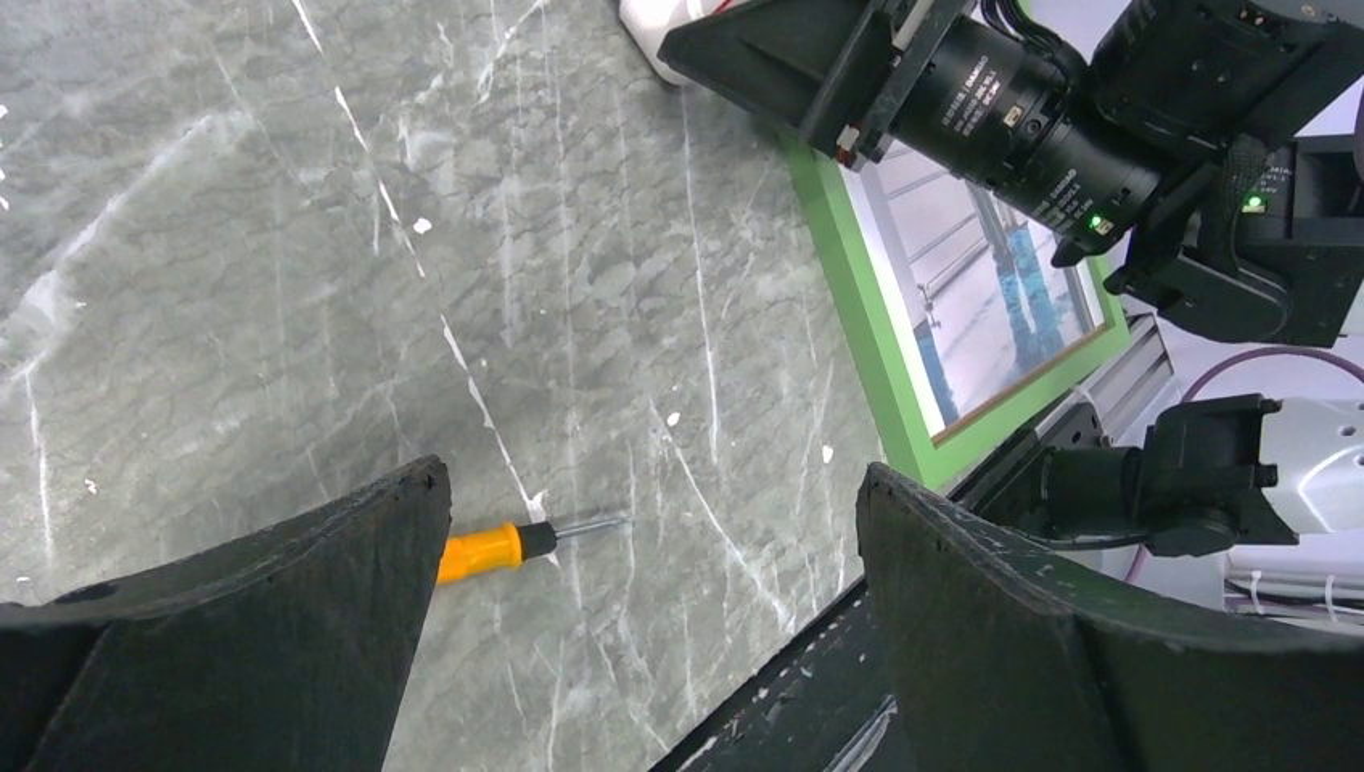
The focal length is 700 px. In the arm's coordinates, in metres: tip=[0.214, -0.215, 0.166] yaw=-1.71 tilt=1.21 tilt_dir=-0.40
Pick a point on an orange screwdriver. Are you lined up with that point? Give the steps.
Orange screwdriver: at (491, 550)
Going straight down, the gripper lands at: (438, 508)
Error right in the picture ≈ 0.016 m
Error up in the picture ≈ -0.016 m
Picture right, in the arm's axes = (cos(yaw), sin(yaw)) = (cos(-1.71), sin(-1.71)) = (-0.139, -0.990)
Picture up, in the arm's axes = (-sin(yaw), cos(yaw)) = (0.990, -0.139)
Move = error right × picture right + error up × picture up = 0.016 × (-0.139, -0.990) + (-0.016) × (0.990, -0.139) = (-0.018, -0.014) m
Target = tip + move = (0.214, -0.215) + (-0.018, -0.014) = (0.196, -0.229) m
Length of the move = √((-0.018)² + (-0.014)²) = 0.023 m
Lined up (within 0.02 m)? 0.023 ≥ 0.02, so no
